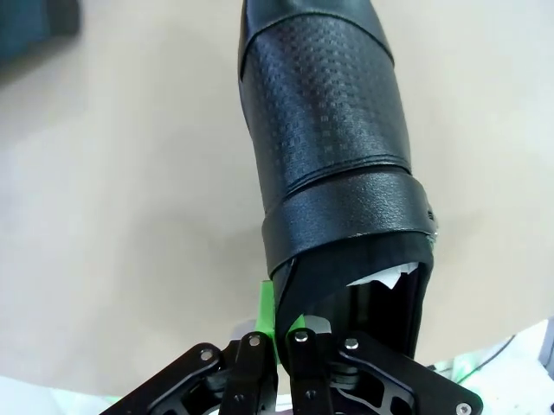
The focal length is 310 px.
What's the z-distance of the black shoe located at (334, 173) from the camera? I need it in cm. 10.5
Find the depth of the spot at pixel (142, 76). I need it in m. 0.243
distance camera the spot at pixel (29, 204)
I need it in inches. 10.5
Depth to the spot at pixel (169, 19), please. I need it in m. 0.232
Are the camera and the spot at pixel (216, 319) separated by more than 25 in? no
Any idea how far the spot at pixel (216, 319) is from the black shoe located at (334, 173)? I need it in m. 0.236
